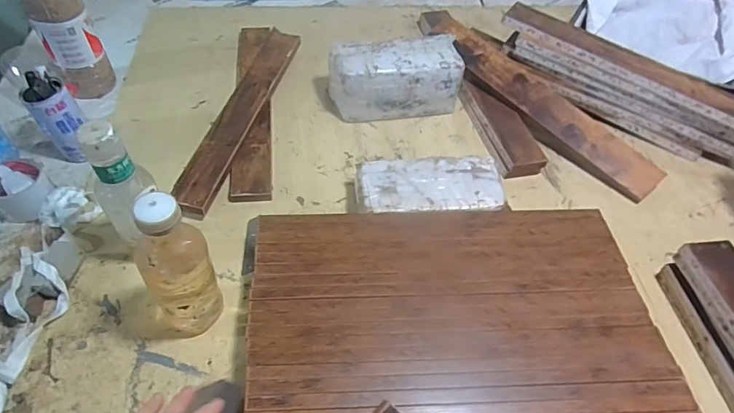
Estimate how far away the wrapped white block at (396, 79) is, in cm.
79.5
